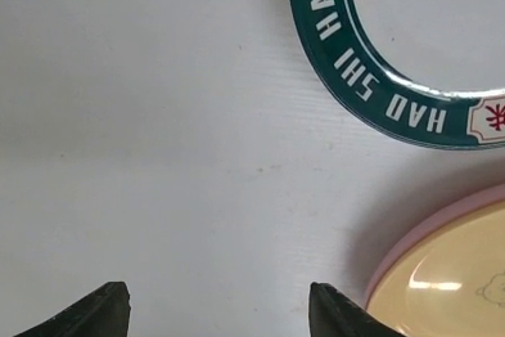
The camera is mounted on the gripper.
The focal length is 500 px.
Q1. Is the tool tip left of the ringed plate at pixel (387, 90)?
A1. Yes.

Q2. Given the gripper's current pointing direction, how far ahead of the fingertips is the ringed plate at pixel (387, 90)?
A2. About 116mm.

